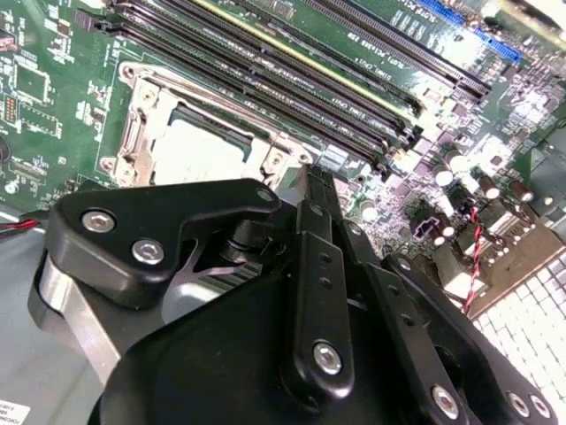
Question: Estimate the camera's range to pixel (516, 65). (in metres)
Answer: 0.148 m

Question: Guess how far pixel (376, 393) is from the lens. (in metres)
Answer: 0.070 m

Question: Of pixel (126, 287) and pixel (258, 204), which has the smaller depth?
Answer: Pixel (126, 287)

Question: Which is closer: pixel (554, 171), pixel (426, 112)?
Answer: Pixel (426, 112)

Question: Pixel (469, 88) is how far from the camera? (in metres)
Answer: 0.147 m

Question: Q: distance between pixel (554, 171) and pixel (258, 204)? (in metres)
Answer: 0.153 m

